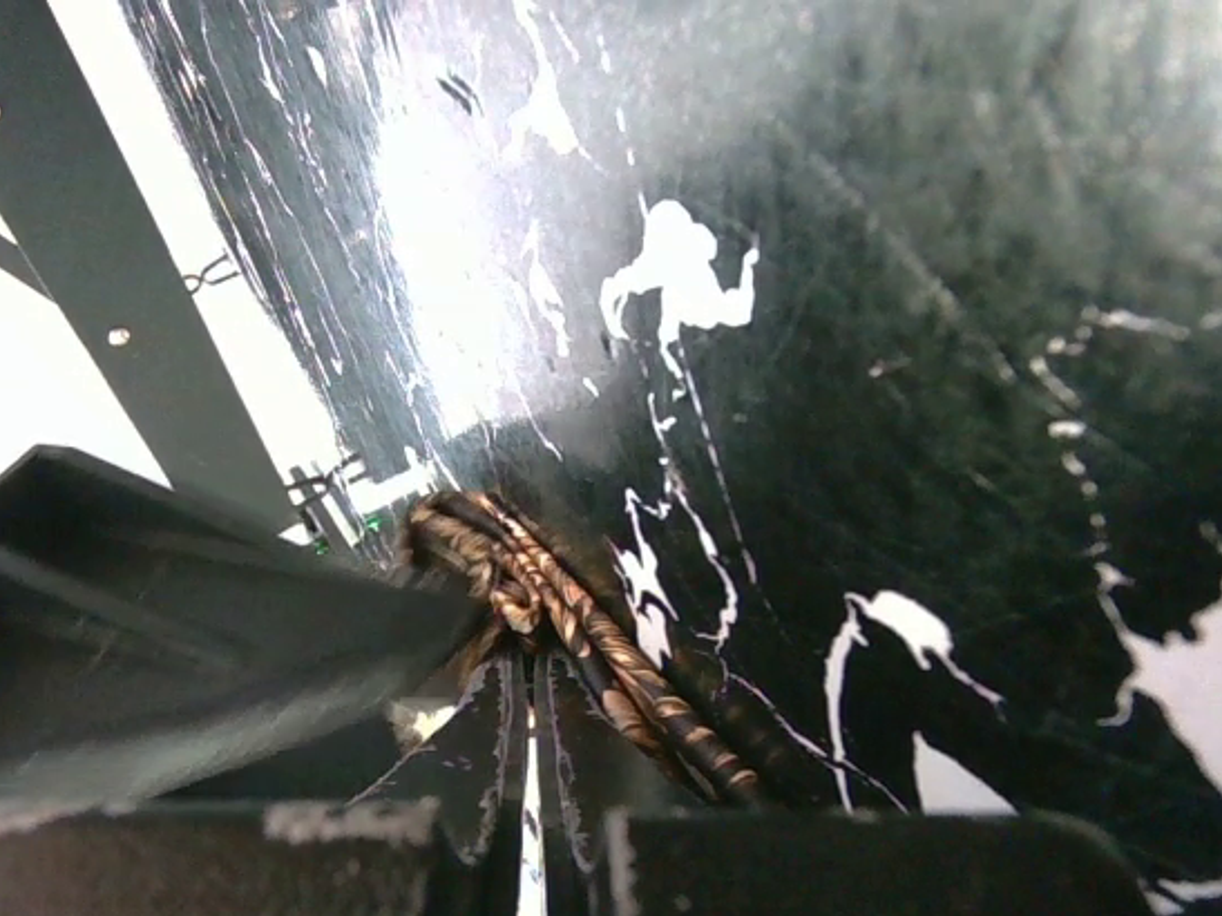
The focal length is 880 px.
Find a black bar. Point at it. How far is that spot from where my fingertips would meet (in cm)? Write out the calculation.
Where the fingertips would meet: pixel (527, 659), depth ≈ 14.9 cm
Black bar: pixel (54, 177), depth ≈ 32.4 cm
Forward = object depth - fingertip depth = 32.4 - 14.9 = 17.5 cm
Right of the fingertips ≈ -17.9 cm
Down from the fingertips ≈ -15.7 cm
Total distance = √(forward² + right² + down²) = √(17.5² + (-17.9)² + (-15.7)²) = 29.5 cm
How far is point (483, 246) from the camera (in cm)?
9.7
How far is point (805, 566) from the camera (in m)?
0.068
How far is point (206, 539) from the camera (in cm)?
14.2
